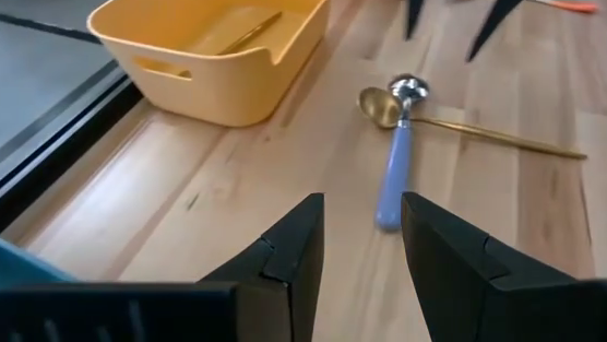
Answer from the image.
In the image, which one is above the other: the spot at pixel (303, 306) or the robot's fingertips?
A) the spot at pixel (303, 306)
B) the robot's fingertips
B)
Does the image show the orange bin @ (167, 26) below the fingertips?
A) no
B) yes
A)
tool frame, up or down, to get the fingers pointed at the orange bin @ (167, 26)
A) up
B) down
A)
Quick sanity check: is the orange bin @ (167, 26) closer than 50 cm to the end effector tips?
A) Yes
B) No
A)
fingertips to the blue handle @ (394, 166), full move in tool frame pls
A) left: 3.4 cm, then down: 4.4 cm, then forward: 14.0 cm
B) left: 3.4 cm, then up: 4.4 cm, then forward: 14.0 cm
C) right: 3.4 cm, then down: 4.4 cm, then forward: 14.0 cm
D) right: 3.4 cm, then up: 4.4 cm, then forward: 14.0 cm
C)
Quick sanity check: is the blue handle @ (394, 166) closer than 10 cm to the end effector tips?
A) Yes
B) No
B)
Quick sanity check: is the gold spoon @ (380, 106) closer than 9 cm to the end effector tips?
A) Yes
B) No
B)
